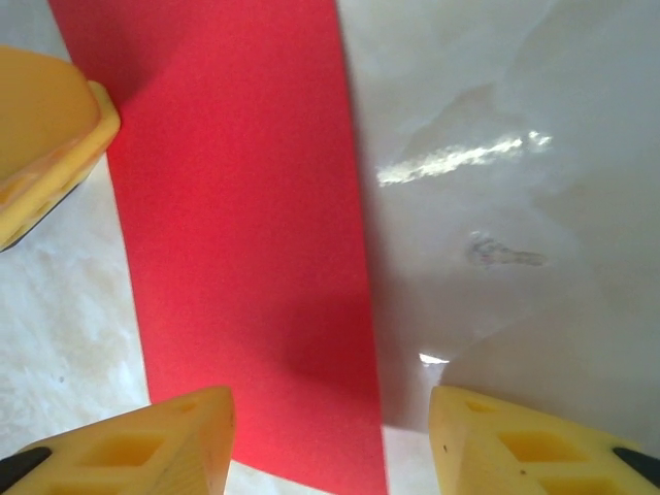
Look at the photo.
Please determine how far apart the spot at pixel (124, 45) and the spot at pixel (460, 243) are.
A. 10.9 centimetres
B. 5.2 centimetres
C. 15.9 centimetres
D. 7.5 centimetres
A.
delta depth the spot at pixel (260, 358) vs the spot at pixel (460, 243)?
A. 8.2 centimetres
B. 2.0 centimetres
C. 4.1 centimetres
C.
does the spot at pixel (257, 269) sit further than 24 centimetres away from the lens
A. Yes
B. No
B.
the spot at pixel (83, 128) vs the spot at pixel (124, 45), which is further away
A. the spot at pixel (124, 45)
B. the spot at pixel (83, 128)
A.
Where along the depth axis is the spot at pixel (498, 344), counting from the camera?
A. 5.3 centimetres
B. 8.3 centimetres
B.
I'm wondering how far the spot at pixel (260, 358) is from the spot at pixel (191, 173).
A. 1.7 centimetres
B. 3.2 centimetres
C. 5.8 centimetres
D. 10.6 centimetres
C.
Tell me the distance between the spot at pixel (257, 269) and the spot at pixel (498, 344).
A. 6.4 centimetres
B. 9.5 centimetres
A.
